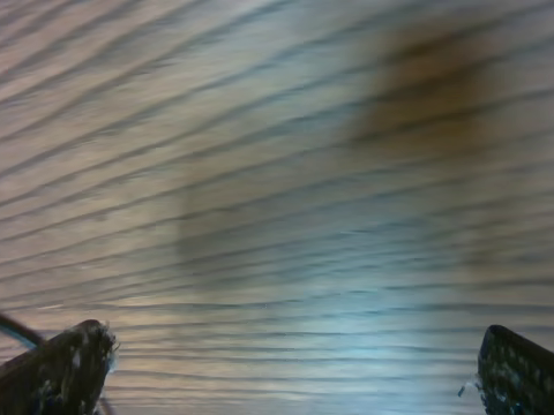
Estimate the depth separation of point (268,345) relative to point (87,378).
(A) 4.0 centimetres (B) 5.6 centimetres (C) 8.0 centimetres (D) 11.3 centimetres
(B) 5.6 centimetres
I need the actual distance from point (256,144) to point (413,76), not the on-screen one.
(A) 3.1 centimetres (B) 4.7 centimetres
(B) 4.7 centimetres
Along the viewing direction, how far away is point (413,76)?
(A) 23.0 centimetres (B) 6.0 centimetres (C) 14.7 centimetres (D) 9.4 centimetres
(D) 9.4 centimetres
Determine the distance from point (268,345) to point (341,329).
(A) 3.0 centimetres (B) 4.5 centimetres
(A) 3.0 centimetres
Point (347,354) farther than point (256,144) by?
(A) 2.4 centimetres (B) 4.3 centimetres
(A) 2.4 centimetres
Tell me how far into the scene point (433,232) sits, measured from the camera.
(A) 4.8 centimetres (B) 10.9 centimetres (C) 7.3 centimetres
(B) 10.9 centimetres
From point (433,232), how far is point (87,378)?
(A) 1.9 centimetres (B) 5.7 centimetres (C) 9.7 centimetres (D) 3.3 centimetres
(C) 9.7 centimetres
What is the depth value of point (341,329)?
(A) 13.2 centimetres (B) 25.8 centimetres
(A) 13.2 centimetres
